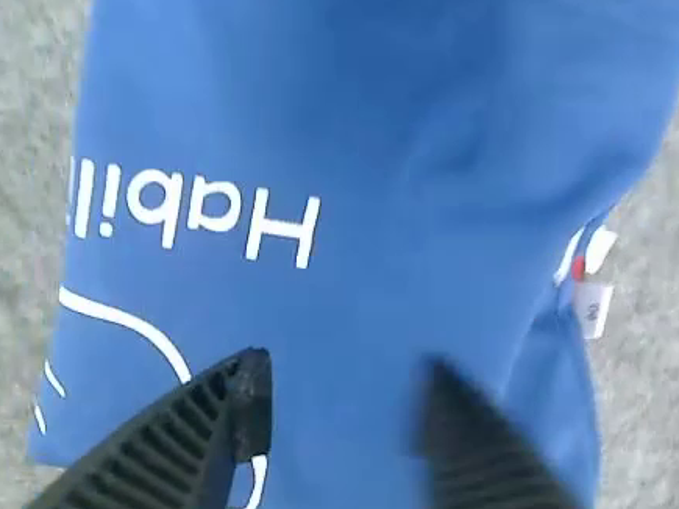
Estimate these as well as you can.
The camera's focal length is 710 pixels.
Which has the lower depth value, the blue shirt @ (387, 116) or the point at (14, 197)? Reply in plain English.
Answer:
The blue shirt @ (387, 116), by the look of it.
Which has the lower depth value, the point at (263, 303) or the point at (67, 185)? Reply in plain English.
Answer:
The point at (263, 303), by the look of it.
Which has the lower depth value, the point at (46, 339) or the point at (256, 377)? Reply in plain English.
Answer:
The point at (256, 377), by the look of it.
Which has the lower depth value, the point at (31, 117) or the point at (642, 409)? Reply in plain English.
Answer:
The point at (31, 117), by the look of it.
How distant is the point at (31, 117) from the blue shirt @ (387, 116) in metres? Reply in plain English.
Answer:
Somewhere around 0.122 meters.
